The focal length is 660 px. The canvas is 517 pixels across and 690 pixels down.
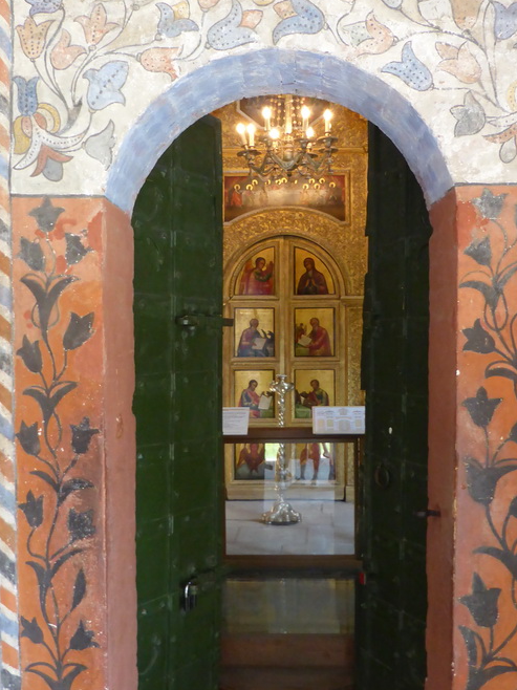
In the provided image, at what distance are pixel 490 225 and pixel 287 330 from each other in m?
6.25

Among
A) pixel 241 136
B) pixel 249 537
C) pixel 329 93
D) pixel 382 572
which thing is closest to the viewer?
pixel 329 93

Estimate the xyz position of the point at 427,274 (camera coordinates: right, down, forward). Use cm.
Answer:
(63, -26, 246)

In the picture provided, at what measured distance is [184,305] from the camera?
9.30ft

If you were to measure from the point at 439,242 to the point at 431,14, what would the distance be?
0.57 metres

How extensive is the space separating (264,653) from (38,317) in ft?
7.41

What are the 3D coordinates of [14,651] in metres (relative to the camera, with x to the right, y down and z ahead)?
(-0.66, 0.83, 1.76)

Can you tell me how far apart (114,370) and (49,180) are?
52cm

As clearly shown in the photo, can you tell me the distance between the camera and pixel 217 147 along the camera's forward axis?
10.3 feet

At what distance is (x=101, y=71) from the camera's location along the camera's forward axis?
1.75 meters

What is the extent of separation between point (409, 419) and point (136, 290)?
116cm

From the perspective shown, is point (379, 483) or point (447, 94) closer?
point (447, 94)

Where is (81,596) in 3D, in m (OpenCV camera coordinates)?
(-0.47, 0.67, 1.74)

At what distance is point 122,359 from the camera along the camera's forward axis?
190 cm

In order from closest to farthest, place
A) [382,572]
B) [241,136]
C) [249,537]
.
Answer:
1. [382,572]
2. [249,537]
3. [241,136]

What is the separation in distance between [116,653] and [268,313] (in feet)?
20.6

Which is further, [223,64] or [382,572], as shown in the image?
[382,572]

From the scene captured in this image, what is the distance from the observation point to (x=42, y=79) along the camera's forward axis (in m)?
1.76

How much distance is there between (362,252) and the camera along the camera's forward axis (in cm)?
769

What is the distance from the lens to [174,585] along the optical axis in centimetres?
274

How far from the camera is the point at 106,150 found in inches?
68.3

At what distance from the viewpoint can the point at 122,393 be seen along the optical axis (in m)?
1.88

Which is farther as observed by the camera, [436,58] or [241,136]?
[241,136]
